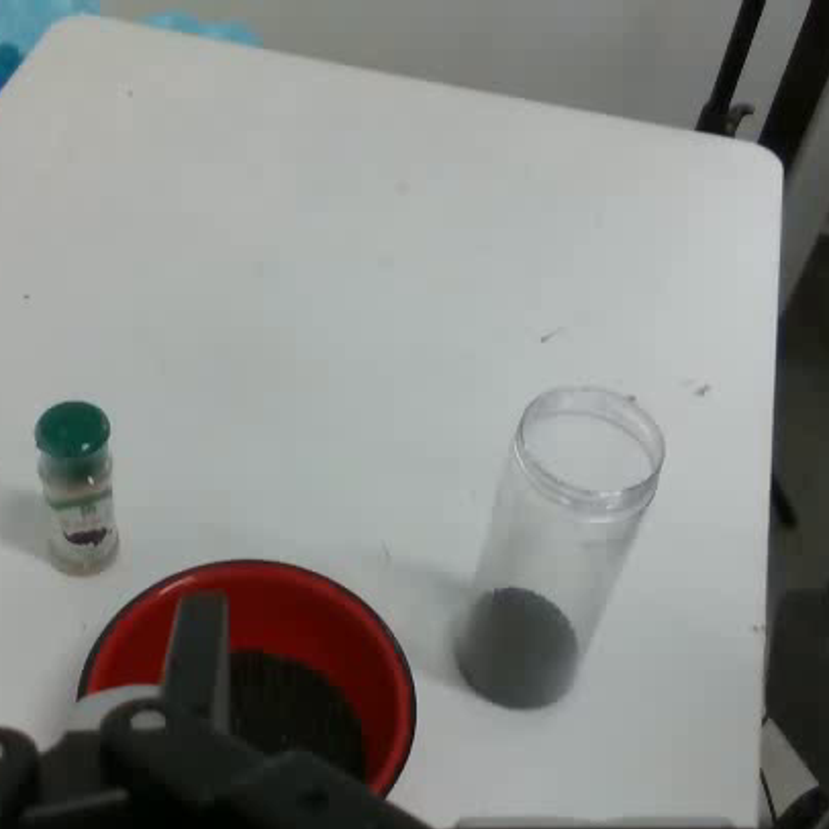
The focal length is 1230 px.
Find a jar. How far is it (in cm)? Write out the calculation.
Position in the image: (72, 433)
Edge pixels: (43, 490), (110, 485)
Size in the image = √((110 - 43)² + (490 - 485)²) = 67 px
Real size ≈ 3.3 cm
Distance = focal length · real size / size in the image = 1230 · 3.3 / 67 = 60.6 cm
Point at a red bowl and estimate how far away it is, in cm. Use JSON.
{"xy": [293, 613], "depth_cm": 61.4}
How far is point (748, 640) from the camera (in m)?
0.66
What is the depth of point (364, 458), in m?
0.73
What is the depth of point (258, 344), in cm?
78.7
